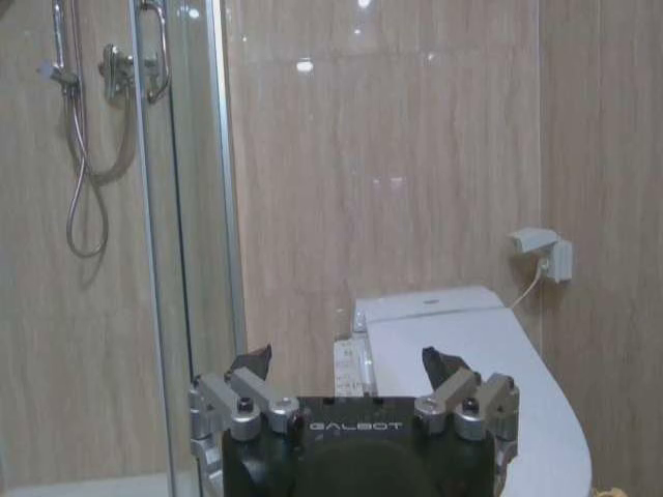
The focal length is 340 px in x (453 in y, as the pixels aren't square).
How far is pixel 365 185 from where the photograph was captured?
3.565ft

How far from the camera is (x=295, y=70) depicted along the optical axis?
3.537 ft

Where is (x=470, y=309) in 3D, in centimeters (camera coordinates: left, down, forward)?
(-34.8, 10.4, 83.7)

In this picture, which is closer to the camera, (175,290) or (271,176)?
(175,290)

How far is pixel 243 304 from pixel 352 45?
72.4 cm

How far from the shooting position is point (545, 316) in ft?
3.671

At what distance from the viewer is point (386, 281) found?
1103 millimetres

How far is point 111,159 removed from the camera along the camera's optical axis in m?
1.057

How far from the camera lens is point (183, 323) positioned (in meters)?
0.734

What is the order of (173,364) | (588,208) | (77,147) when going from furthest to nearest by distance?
(77,147)
(588,208)
(173,364)

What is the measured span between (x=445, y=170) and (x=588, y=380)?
0.616 metres

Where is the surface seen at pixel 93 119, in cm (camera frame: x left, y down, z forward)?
(74.8, -31.7, 104.7)

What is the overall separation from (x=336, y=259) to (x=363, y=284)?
108mm

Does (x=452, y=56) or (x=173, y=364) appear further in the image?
(x=452, y=56)

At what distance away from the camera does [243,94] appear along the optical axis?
1.079 meters

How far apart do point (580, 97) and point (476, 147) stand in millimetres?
287

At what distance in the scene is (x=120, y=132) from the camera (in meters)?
1.055
